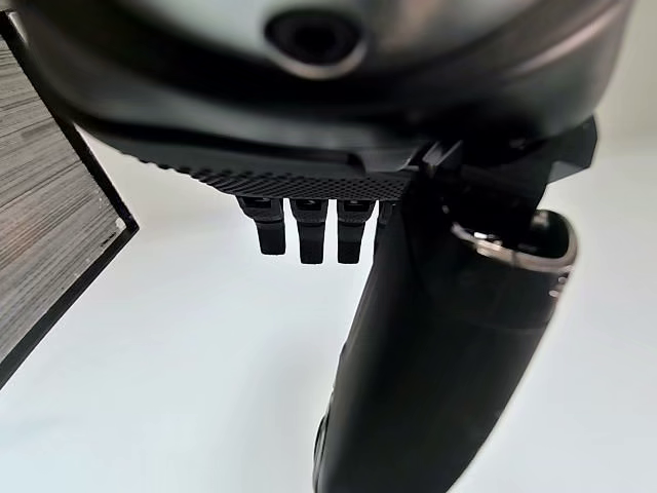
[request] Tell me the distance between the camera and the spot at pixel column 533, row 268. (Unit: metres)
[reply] 0.060 metres
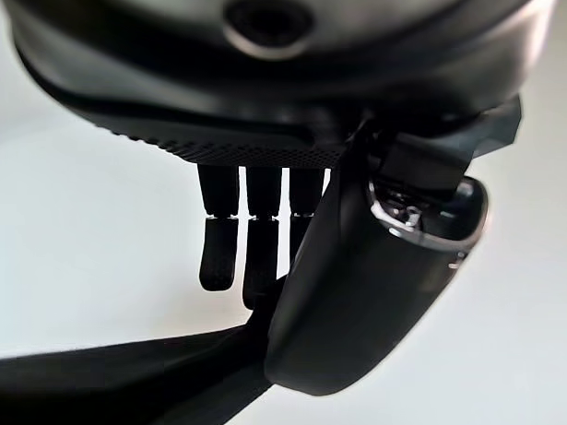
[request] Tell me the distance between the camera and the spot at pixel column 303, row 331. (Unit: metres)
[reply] 0.084 metres
